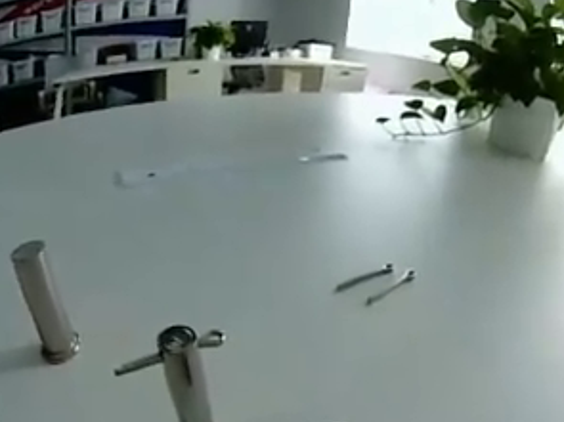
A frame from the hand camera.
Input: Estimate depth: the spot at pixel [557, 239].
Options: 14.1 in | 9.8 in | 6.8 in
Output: 14.1 in
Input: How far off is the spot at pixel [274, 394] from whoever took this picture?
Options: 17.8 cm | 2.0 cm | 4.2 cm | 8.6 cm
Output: 17.8 cm
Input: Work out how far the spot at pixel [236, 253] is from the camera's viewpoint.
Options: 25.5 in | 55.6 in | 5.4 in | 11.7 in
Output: 11.7 in
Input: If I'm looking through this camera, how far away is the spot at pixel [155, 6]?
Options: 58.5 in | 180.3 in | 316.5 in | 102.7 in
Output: 180.3 in
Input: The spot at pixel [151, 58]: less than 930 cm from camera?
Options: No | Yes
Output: Yes
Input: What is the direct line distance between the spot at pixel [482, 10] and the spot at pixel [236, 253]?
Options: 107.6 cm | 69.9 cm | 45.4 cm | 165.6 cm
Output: 69.9 cm
